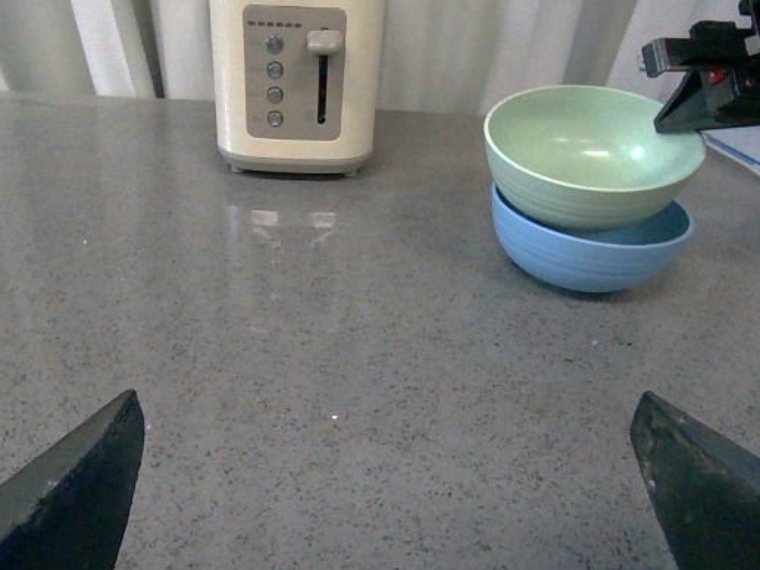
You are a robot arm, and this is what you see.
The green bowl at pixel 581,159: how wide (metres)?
around 0.137 m

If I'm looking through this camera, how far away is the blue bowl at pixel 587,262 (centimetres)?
around 36.2 cm

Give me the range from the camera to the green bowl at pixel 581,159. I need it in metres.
around 0.453 m

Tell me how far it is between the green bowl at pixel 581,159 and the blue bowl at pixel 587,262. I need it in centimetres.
around 12.9 cm

